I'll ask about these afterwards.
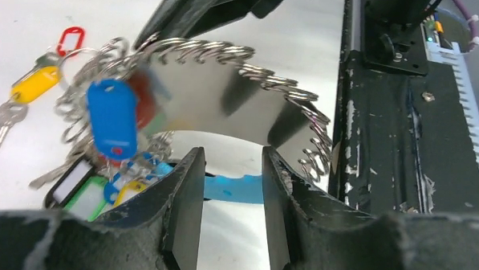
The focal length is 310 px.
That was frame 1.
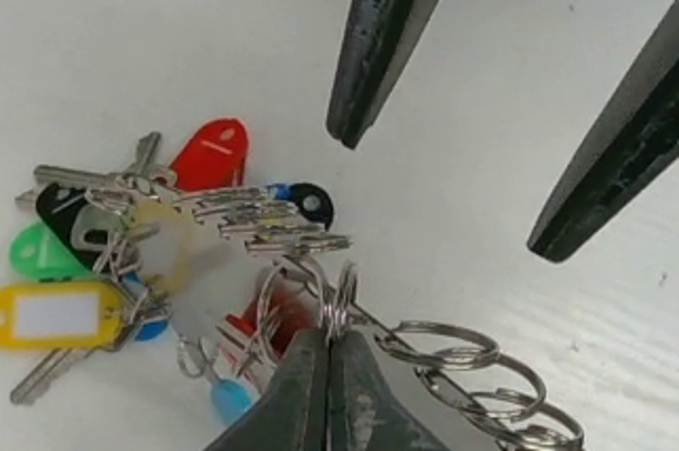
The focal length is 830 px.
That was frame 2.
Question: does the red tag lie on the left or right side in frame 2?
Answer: left

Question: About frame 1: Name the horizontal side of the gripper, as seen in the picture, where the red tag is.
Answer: left

